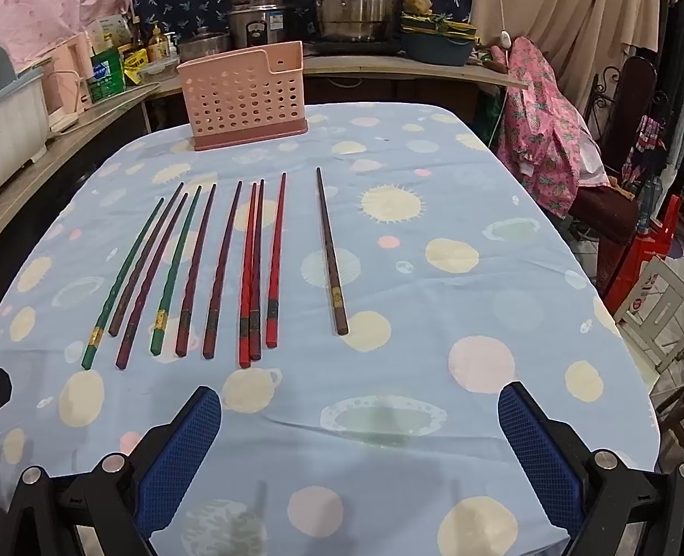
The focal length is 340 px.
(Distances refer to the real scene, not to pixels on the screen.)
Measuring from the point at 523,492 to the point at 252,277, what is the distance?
0.825 ft

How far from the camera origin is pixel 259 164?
426 millimetres

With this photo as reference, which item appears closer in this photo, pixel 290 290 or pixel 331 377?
pixel 331 377

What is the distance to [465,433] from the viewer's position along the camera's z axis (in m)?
0.179

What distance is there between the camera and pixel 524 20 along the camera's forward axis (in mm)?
922

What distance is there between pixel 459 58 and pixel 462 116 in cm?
20.2

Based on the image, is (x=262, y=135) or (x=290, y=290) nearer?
(x=290, y=290)

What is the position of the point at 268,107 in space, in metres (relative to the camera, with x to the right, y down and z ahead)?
(-0.114, -0.258, 0.467)

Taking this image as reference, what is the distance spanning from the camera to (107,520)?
44mm

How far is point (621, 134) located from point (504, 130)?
0.618m

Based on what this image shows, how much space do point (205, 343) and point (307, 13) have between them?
141.8 centimetres

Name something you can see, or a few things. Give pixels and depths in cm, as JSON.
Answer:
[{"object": "pink perforated utensil holder", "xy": [243, 93], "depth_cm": 43.7}, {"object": "lone dark chopstick", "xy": [330, 253], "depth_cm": 29.2}]

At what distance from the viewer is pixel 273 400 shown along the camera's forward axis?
0.203 meters

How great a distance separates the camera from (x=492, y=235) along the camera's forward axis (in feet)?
1.009

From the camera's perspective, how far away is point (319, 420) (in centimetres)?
19.2

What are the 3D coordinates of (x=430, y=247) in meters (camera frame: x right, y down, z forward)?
(0.078, -0.027, 0.296)

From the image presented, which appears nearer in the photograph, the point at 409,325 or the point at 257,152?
the point at 409,325

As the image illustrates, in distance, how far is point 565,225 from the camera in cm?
136.2
